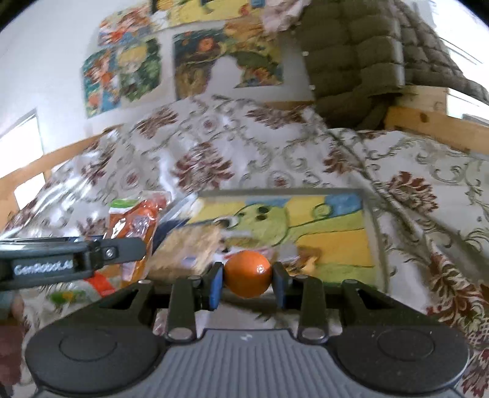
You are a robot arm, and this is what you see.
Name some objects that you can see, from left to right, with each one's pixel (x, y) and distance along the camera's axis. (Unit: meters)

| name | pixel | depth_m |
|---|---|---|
| colorful wall poster | [101, 83] | 0.891 |
| colorful wall poster | [139, 64] | 0.872 |
| clear plastic package | [186, 250] | 0.259 |
| colorful wall poster | [258, 57] | 0.898 |
| rectangular cartoon tray | [332, 235] | 0.323 |
| floral fabric sheet | [429, 199] | 0.264 |

